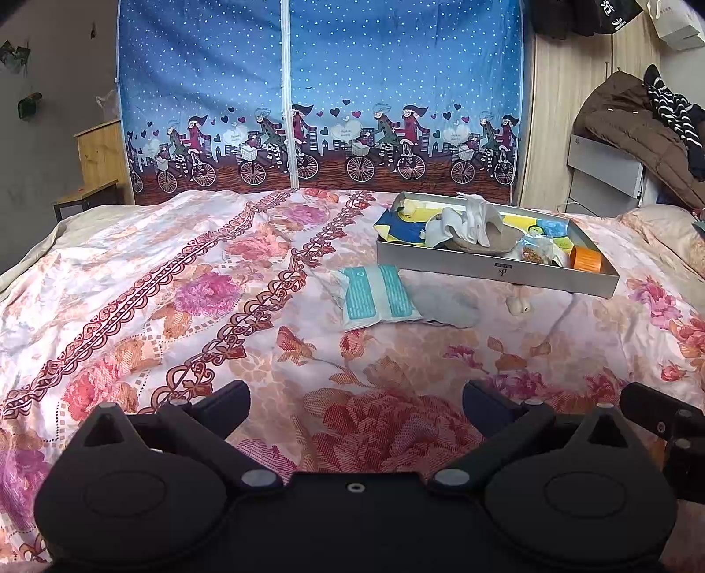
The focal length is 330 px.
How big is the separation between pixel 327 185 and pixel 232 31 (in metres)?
0.78

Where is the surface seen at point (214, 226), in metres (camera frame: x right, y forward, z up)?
(-0.273, 0.583, 0.146)

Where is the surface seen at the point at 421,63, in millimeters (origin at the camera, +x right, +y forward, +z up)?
(237, 958, 875)

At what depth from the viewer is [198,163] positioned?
3.830 ft

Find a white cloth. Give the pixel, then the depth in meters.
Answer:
[474,216], 0.440 meters

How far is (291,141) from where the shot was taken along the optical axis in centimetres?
112.6

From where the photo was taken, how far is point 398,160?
3.821ft

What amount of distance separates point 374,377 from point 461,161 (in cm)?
113.4

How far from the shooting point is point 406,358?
0.31 metres

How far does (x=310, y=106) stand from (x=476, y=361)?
1.11 meters

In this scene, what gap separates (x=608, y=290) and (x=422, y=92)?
986 mm

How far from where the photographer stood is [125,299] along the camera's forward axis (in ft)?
1.27

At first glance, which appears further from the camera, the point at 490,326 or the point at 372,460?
the point at 490,326

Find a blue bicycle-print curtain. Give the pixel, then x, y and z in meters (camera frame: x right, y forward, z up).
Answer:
[317, 97], at (-0.141, 1.034, 0.748)

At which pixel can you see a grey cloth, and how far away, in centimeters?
(445, 305), 38.5 centimeters

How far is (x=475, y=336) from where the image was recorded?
0.34m

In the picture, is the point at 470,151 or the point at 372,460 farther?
the point at 470,151

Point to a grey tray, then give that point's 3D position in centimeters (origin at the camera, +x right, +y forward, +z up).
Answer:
(494, 267), at (19.4, 43.4, 4.9)

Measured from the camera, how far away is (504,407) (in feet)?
0.33

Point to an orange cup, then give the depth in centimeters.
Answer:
[586,259], 40.7 centimeters

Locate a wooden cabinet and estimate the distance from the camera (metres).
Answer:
[99,154], 1.216 metres

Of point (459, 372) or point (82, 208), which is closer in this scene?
point (459, 372)

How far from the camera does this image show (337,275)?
0.43 meters
